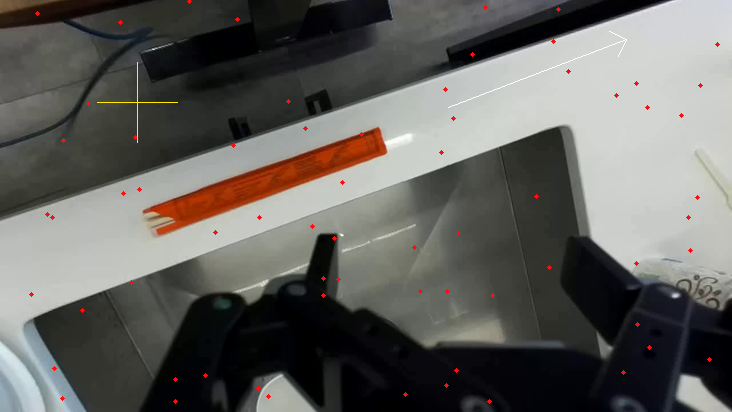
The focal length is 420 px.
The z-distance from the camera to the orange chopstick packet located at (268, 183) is 37.7 cm.
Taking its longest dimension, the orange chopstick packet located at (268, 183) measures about 22.2 cm.
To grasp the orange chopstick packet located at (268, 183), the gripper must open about 2.6 cm.
